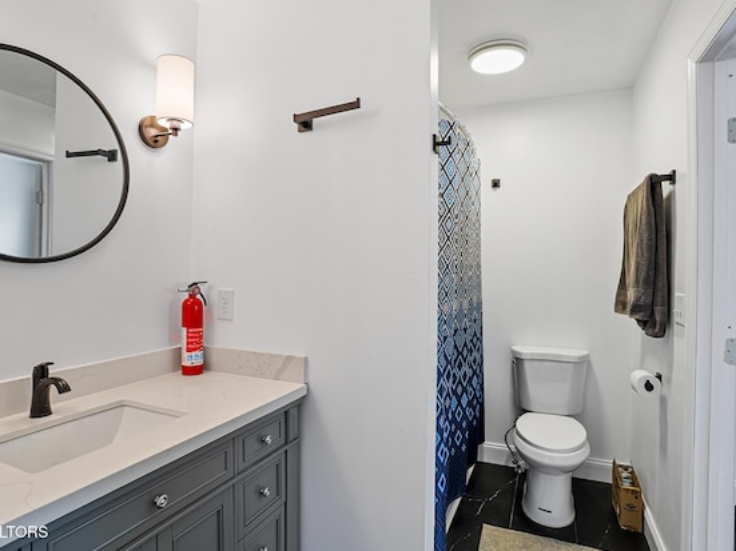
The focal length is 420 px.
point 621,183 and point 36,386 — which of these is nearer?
point 36,386

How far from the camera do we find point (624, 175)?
8.73ft

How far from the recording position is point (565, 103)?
2.76m

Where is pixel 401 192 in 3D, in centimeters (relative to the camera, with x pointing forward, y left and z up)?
(142, -11, 28)

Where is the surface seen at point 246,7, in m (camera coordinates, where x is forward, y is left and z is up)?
(1.68, 0.49, 1.08)

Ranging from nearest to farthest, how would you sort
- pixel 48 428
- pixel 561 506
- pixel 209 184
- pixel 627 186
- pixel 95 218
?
1. pixel 48 428
2. pixel 95 218
3. pixel 209 184
4. pixel 561 506
5. pixel 627 186

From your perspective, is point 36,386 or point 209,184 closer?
point 36,386

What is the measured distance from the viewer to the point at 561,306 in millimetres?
2775

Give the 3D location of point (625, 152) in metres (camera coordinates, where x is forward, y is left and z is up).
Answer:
(2.65, -1.58, 0.76)

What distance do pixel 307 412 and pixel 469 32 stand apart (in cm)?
190

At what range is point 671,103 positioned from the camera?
71.8 inches

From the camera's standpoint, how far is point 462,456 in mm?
2190

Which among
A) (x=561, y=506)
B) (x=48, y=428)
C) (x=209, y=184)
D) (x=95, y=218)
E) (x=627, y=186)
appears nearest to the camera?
(x=48, y=428)

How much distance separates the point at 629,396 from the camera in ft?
8.69

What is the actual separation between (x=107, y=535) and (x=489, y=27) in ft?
7.71

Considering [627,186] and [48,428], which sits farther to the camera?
[627,186]

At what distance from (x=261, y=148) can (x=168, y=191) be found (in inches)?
16.2

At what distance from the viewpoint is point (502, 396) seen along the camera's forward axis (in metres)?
2.90

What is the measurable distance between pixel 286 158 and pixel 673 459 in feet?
6.35

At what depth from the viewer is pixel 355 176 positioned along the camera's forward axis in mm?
1484

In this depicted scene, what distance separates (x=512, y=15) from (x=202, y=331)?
6.34ft

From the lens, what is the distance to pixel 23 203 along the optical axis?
47.1 inches

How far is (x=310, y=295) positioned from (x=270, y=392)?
0.37 m
